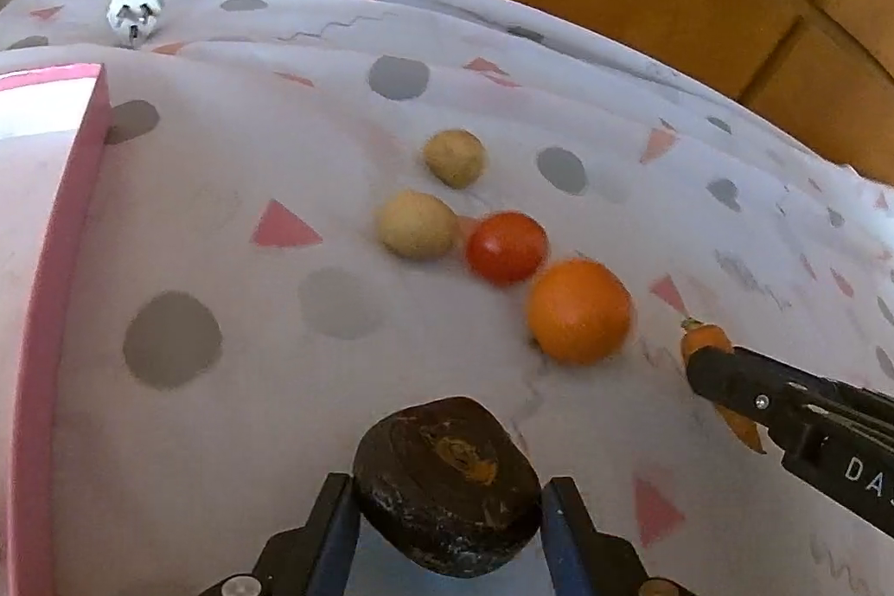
Width-wise, the dark round fruit comes in at four centimetres.
In camera coordinates, the dark round fruit has a depth of eleven centimetres.
